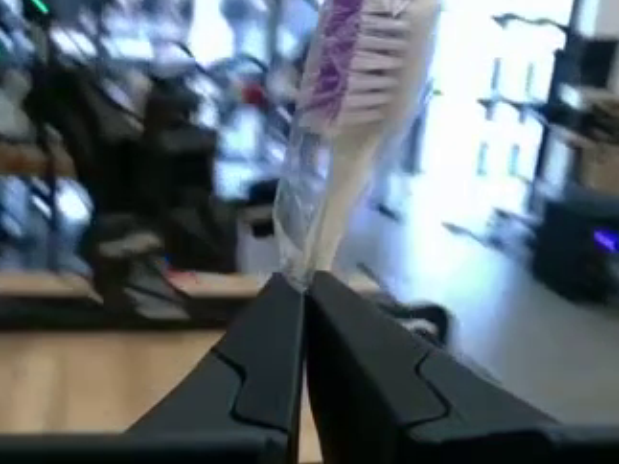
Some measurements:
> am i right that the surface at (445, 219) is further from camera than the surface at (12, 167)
Yes.
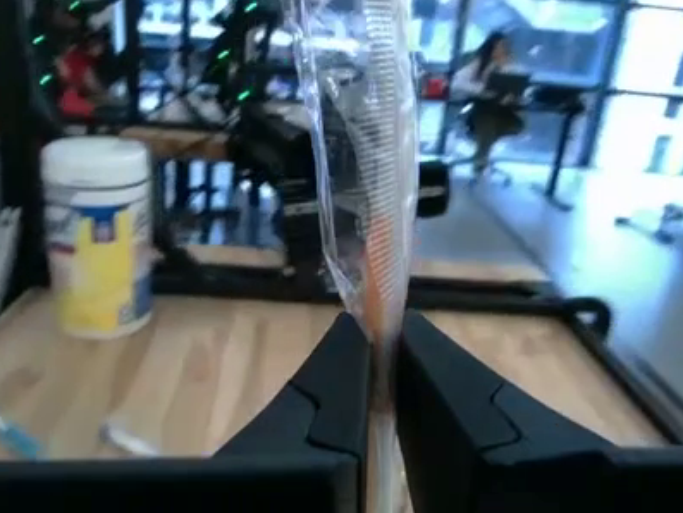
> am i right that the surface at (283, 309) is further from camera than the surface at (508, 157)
No.
